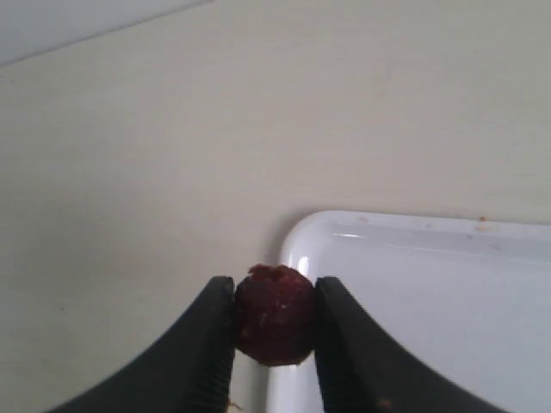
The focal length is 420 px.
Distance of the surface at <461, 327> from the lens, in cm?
Its depth is about 20.1 centimeters.
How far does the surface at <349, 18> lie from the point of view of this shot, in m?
0.261 meters.
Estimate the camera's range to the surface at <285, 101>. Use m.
Depth: 0.276 meters.
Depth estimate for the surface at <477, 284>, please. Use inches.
Roughly 7.9 inches.
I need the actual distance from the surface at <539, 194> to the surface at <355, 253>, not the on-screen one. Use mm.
I'd say 91 millimeters.
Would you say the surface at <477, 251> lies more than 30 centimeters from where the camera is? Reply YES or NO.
NO.
